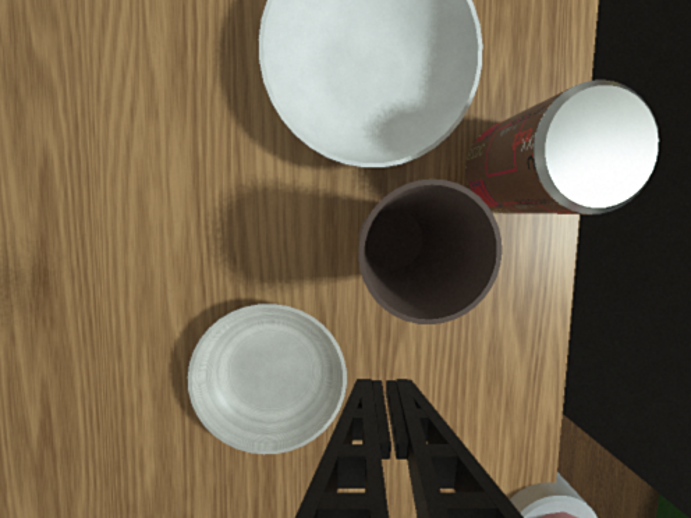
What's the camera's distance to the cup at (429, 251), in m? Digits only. 0.303
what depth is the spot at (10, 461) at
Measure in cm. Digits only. 32.3
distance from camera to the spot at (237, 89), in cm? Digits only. 30.1
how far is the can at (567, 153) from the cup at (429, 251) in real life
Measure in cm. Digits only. 11.8
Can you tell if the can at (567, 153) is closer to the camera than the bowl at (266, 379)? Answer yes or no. Yes.
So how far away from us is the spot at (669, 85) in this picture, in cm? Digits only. 63.0
